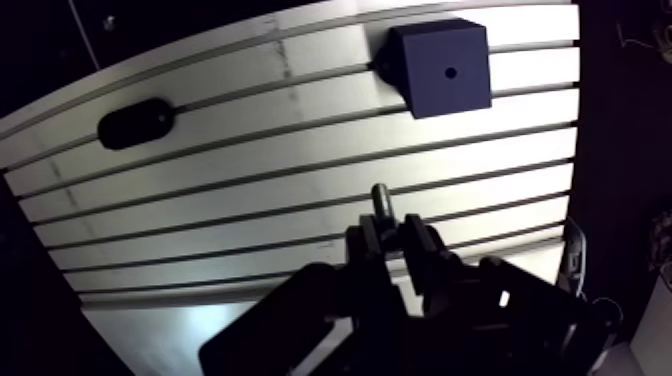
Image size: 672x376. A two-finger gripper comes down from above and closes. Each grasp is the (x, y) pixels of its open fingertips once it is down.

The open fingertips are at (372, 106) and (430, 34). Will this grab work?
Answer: No

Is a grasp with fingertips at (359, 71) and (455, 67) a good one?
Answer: No

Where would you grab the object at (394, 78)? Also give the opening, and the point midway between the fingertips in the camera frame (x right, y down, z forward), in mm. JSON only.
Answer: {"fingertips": [[407, 114], [409, 20]], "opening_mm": 90, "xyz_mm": [79, -111, 329]}

